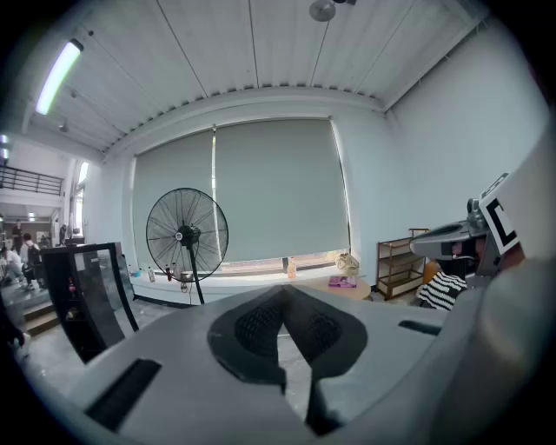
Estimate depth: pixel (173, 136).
Roughly 153 cm.
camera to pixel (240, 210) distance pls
Roughly 160 cm.
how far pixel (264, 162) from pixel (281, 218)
Roughly 77 cm.
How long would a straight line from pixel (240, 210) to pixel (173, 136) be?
Roughly 171 cm.
